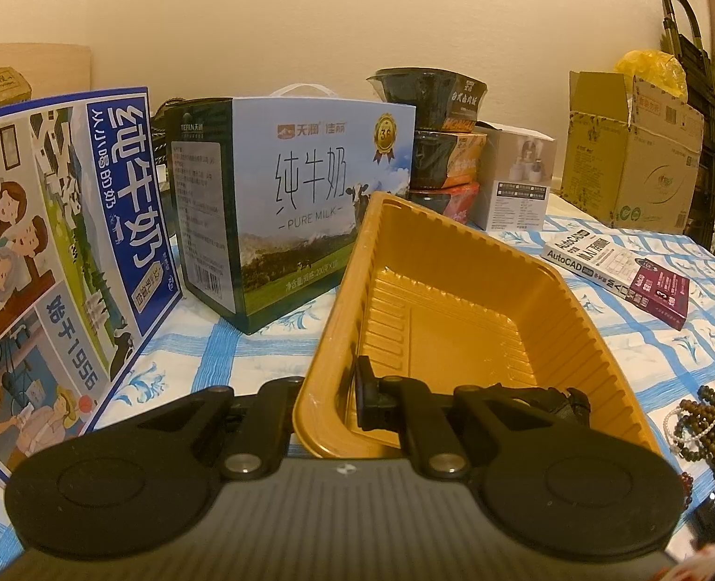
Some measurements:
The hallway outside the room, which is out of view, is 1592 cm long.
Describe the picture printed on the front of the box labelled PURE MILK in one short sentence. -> It shows a cow and a green grassy landscape under a blue sky.
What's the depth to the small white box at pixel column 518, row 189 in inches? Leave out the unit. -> 21.6
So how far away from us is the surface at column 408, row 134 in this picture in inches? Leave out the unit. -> 15.9
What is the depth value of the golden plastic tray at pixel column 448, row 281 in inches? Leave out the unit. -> 13.3
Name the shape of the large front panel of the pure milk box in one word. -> Rectangular
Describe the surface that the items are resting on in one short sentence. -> The items are on a table covered with a blue and white patterned cloth.
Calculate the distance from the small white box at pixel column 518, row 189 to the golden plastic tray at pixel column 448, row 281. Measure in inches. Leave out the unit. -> 13.1
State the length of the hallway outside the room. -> 1592 cm
